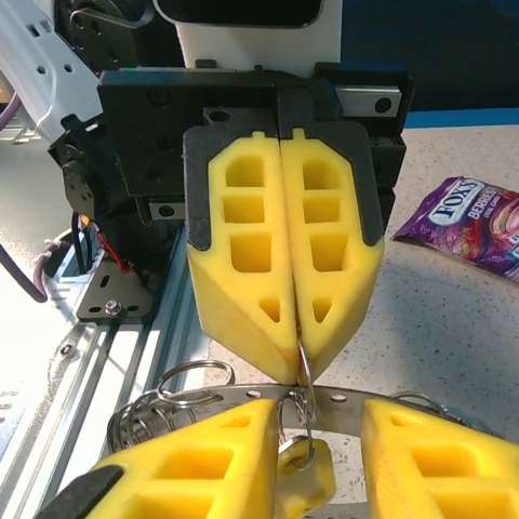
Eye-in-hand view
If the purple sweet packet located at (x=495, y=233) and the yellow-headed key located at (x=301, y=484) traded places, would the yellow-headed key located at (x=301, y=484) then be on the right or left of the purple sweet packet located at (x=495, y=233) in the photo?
right
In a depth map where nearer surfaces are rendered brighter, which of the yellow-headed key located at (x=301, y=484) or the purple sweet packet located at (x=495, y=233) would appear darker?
the purple sweet packet
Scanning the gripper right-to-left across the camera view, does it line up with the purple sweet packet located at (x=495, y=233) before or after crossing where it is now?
before
